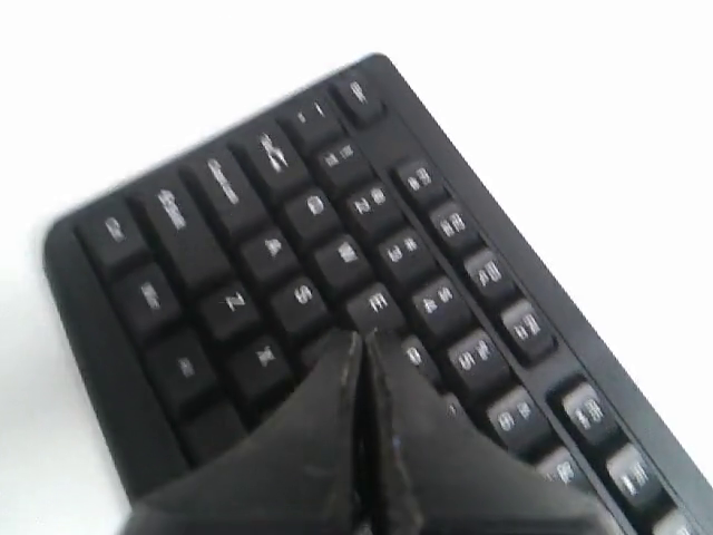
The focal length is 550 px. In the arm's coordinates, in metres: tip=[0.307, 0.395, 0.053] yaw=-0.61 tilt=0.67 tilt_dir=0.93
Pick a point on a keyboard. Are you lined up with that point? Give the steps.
Keyboard: pixel (328, 214)
Going straight down, the gripper lands at: (349, 406)
Offset right in the picture ≈ -0.010 m
Offset up in the picture ≈ 0.060 m
Picture right, in the arm's axes = (cos(yaw), sin(yaw)) = (cos(-0.61), sin(-0.61)) = (0.820, -0.573)
Picture up, in the arm's axes = (-sin(yaw), cos(yaw)) = (0.573, 0.820)
Move = offset right · picture right + offset up · picture up = -0.010 · (0.820, -0.573) + 0.060 · (0.573, 0.820) = (0.026, 0.055) m
New position = tip + move = (0.307, 0.395) + (0.026, 0.055) = (0.333, 0.450) m
Distance to move = √(0.026² + 0.055²) = 0.061 m
Lined up (within 0.02 m)? 0.061 ≥ 0.02, so no
